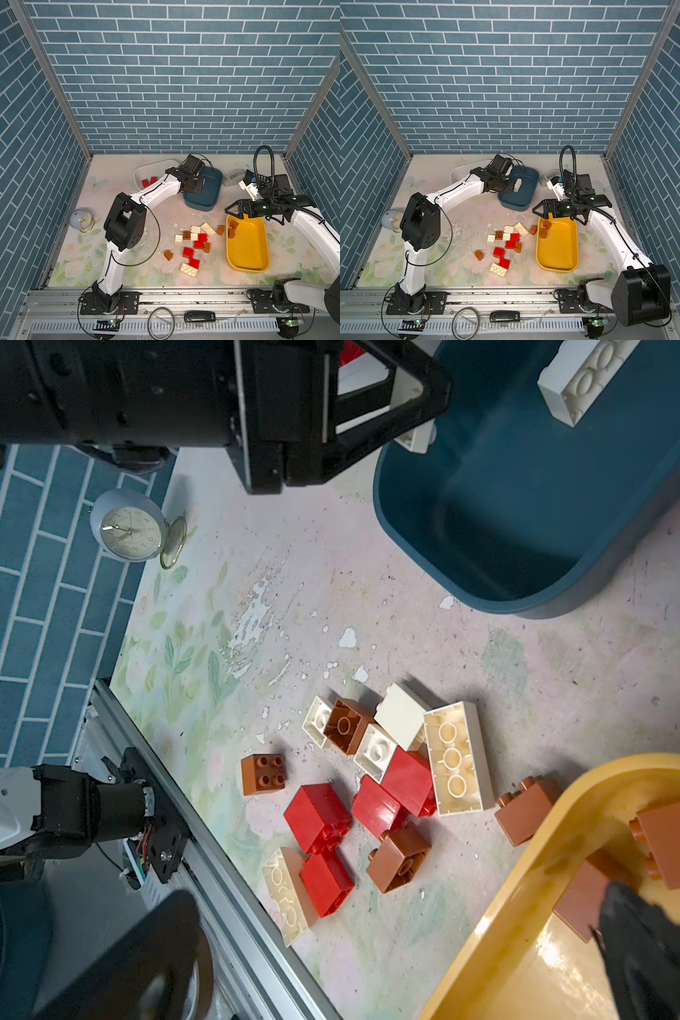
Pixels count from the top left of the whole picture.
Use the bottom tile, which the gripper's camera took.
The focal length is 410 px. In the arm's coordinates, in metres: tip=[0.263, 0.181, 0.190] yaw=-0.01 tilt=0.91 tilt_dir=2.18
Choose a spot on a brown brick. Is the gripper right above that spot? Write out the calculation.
Brown brick: at (527, 808)
Spot straight below the gripper: (537, 842)
Error right in the picture ≈ -0.014 m
Error up in the picture ≈ 0.011 m
Picture right, in the arm's axes = (cos(yaw), sin(yaw)) = (cos(-0.01), sin(-0.01)) = (1.000, -0.010)
Picture up, in the arm's axes = (-sin(yaw), cos(yaw)) = (0.010, 1.000)
Move = error right × picture right + error up × picture up = -0.014 × (1.000, -0.010) + 0.011 × (0.010, 1.000) = (-0.014, 0.011) m
Target = tip + move = (0.263, 0.181) + (-0.014, 0.011) = (0.249, 0.192) m
Distance to move = √((-0.014)² + 0.011²) = 0.018 m
Lined up (within 0.02 m)? 0.018 < 0.02, so yes
